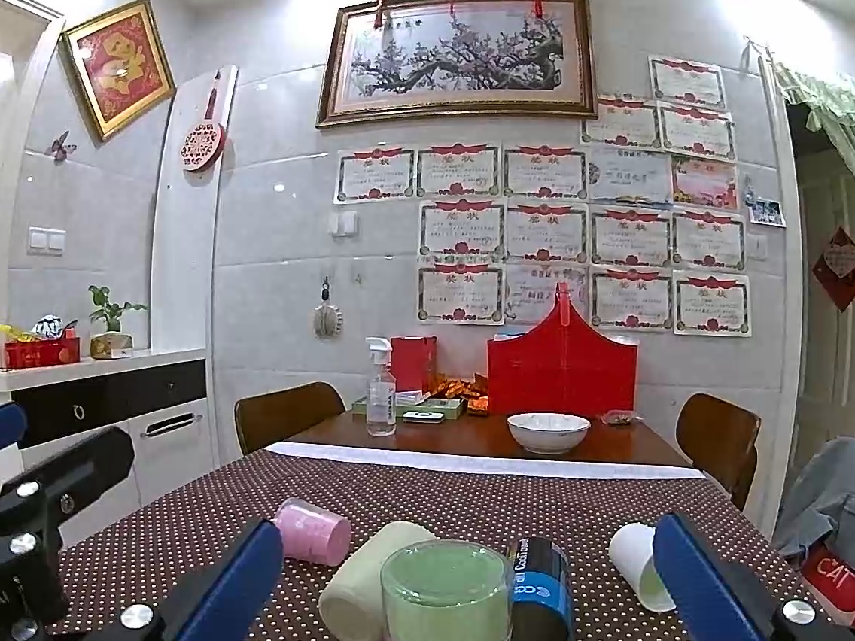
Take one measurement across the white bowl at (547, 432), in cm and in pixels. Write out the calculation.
True size ≈ 14.7 cm
Edges: (511, 434), (585, 434)
Size in pixels = 585 - 511 = 74 px
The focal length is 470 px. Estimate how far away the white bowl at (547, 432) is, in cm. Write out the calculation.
Depth = focal length · true size / size in pixels = 470 · 14.7 / 74 = 93.4 cm
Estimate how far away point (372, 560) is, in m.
0.34
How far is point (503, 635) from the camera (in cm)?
20.8
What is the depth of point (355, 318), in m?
1.52
